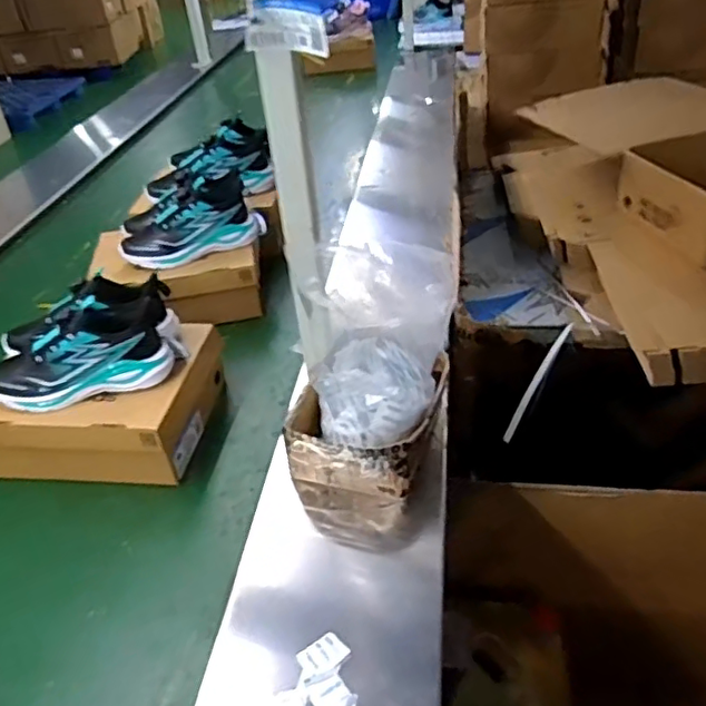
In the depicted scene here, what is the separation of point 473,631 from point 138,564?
58.2 cm

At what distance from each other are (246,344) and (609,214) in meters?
0.70

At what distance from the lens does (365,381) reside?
87.1cm

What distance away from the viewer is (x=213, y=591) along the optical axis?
74.3 centimetres

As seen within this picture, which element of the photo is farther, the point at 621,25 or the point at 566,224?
the point at 621,25

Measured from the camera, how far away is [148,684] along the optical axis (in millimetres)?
688

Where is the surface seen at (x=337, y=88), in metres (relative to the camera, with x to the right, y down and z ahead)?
(-0.060, -1.049, 2.595)

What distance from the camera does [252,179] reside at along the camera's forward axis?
48.28 inches

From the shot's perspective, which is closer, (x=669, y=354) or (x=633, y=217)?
(x=669, y=354)

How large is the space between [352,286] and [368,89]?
169.2 centimetres

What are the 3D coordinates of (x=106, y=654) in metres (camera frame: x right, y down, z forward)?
(-0.279, 0.340, 0.740)

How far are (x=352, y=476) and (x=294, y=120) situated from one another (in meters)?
0.43

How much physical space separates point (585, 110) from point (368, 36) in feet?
4.47

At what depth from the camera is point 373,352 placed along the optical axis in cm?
89.7

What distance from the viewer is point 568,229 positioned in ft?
4.01

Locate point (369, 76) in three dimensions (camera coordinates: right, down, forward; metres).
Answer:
(0.064, -1.094, 2.586)

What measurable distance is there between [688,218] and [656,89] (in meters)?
0.49

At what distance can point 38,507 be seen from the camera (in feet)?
3.02

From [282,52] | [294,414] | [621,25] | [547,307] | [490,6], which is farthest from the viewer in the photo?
[621,25]

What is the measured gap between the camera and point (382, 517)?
2.720ft

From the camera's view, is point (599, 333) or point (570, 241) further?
point (570, 241)

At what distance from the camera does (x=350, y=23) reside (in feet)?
8.18

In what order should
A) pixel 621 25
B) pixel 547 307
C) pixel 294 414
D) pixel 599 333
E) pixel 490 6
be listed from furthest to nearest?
pixel 621 25 → pixel 490 6 → pixel 547 307 → pixel 599 333 → pixel 294 414
